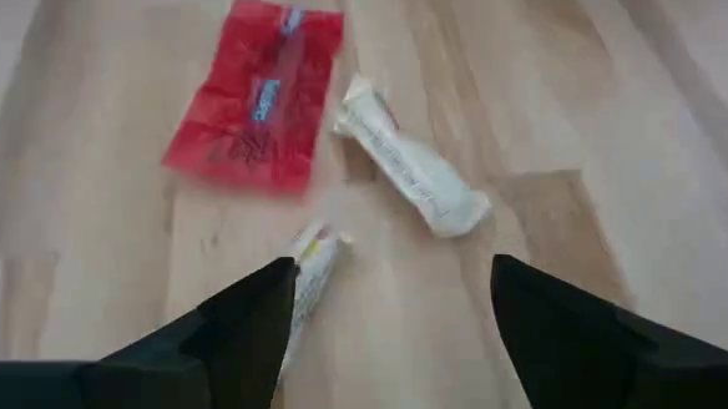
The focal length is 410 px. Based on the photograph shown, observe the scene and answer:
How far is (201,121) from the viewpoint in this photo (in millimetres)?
184

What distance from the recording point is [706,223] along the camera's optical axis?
171 millimetres

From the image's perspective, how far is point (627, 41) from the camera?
0.222m

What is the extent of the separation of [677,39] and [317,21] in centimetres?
19.9

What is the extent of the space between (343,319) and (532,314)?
8.1 cm

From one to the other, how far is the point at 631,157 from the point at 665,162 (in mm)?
15

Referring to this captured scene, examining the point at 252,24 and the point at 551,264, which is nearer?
the point at 551,264

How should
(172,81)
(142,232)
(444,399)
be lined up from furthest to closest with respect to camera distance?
1. (172,81)
2. (142,232)
3. (444,399)

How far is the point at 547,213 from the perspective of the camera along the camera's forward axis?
0.173 meters

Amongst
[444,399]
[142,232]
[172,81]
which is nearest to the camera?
[444,399]

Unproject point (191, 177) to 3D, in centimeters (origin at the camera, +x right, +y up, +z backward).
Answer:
(-7.7, 1.2, -17.8)

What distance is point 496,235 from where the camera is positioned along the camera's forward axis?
0.168m

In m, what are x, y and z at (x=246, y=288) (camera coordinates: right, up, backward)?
(-0.024, -0.017, -0.082)

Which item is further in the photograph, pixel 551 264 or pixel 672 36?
pixel 672 36

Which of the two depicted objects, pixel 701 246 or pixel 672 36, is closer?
pixel 701 246

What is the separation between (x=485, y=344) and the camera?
0.484 ft

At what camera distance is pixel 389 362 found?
0.144m

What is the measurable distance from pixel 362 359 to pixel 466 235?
65 mm

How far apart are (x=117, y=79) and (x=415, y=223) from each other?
0.168 metres

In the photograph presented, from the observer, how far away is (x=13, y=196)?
0.564 feet

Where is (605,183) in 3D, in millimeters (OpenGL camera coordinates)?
(107, 9, -180)

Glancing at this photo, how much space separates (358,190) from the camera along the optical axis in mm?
177

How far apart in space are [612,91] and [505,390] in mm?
158
